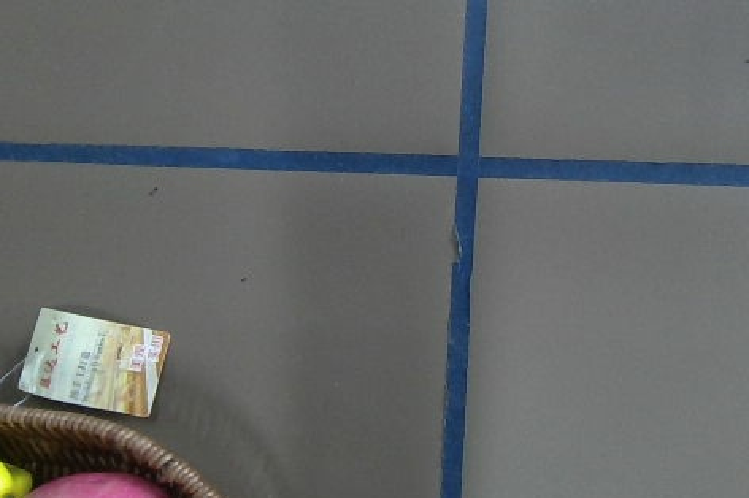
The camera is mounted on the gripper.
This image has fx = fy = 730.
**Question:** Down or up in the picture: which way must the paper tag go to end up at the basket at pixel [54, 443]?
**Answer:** down

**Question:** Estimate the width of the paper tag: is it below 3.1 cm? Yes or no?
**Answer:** No

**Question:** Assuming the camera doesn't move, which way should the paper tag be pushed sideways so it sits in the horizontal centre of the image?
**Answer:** right

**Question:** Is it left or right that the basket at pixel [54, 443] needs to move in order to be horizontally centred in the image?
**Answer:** right

